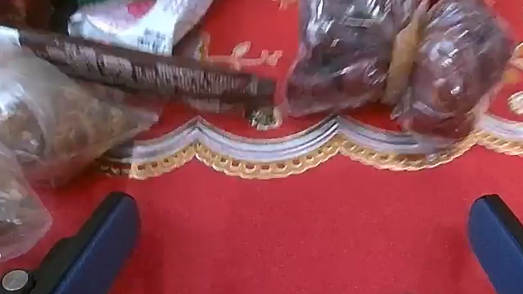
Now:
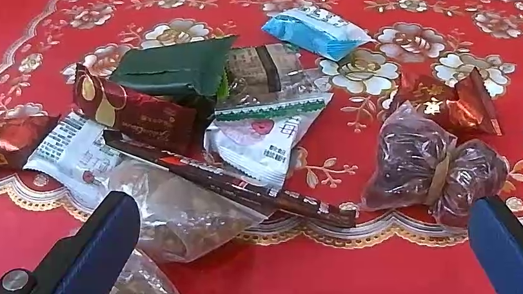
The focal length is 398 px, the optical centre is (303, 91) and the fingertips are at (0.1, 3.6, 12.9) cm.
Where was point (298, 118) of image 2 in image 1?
out of view
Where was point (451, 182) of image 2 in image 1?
[423, 62]
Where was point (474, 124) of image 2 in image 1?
out of view
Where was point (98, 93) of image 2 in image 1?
out of view
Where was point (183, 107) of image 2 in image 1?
out of view
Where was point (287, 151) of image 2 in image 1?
[169, 35]
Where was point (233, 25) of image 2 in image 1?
out of view
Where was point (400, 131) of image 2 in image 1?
out of view
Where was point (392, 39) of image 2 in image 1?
out of view
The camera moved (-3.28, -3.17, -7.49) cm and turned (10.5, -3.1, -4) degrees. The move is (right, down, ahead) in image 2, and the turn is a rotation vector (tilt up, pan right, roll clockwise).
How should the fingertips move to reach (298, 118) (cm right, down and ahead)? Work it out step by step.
Match in image 1: out of view, so can't triangulate
Depth by eye ≈ 24.1 cm
Right of the camera = (x - centre x) * depth / focal length = (298 - 303) * 24.1 / 398 = -0.3 cm
Down from the camera = (y - centre y) * depth / focal length = (118 - 91) * 24.1 / 398 = 1.6 cm
Offset = (right, down, depth) - fingertips = (-0.3, 1.6, 24.1) - (0.1, 3.6, 12.9) = (-0.4, -2.0, 11.2) cm
Between the fingers? no
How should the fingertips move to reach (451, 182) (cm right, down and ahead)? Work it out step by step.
Match in image 1: (423, 62)
Lens distortion: too large to triangulate
Depth by eye ≈ 19.0 cm
Right of the camera ≈ 7.6 cm
Down from the camera ≈ 4.7 cm
Offset = (right, down, depth) - fingertips = (7.6, 4.7, 19.0) - (0.1, 3.6, 12.9) = (7.5, 1.1, 6.1) cm
Between the fingers? no
